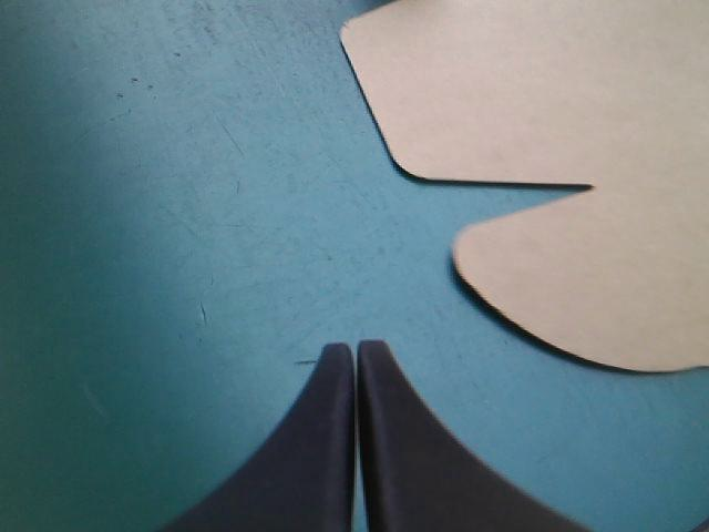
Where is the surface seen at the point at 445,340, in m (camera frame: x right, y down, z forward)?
(0.043, 0.046, 0.249)

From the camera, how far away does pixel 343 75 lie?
319mm

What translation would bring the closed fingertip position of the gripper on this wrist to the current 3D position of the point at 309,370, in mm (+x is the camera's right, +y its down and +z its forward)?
(-19, 26, 117)

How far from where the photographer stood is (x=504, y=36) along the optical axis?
0.346 metres

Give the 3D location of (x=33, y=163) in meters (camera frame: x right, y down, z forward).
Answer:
(-0.157, -0.037, 0.274)

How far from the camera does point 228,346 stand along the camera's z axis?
0.240 meters

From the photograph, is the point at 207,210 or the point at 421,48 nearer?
the point at 207,210

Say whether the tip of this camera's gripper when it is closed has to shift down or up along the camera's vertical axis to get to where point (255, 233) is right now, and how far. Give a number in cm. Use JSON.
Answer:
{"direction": "up", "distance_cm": 3.4}

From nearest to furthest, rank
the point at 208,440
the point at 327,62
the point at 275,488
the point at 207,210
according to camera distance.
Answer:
the point at 275,488, the point at 208,440, the point at 207,210, the point at 327,62

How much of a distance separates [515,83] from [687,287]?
0.145 m

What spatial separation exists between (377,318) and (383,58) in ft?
0.538

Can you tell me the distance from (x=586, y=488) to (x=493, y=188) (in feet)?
0.475

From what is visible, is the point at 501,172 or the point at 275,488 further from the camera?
the point at 501,172

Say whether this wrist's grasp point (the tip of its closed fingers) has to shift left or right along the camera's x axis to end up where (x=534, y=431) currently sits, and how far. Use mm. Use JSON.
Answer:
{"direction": "right", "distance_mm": 76}

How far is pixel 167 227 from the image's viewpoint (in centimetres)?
26.4

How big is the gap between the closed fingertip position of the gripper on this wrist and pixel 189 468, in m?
0.129

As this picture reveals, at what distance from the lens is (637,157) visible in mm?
307

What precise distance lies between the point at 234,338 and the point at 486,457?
117 mm

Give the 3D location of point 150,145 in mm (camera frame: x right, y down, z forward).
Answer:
(-104, -48, 285)

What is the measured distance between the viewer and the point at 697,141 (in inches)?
12.48

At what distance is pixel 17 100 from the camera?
0.291 metres

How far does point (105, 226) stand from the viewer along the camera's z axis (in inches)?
10.29

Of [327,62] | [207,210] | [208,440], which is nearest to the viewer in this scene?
[208,440]

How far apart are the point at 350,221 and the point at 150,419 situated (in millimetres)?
126

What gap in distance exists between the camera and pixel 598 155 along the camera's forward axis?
306mm

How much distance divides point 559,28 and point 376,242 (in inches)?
7.88

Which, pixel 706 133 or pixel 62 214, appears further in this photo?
pixel 706 133
